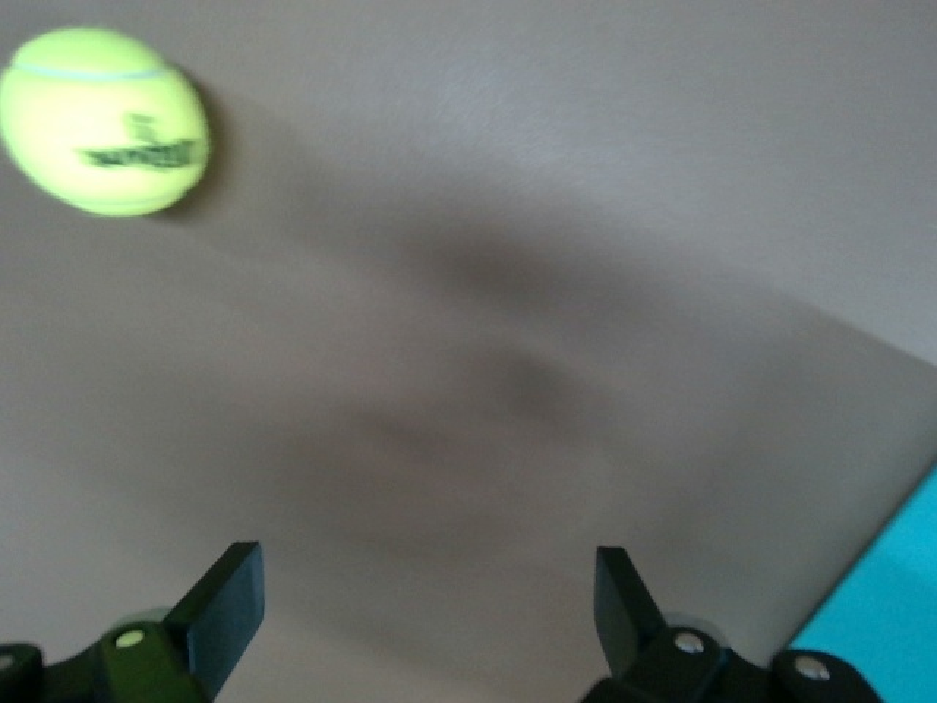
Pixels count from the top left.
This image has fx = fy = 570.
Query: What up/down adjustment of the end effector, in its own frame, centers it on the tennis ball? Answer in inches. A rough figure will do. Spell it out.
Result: five inches up
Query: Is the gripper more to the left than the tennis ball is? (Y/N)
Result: N
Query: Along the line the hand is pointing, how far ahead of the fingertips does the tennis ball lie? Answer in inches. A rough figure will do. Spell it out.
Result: two inches
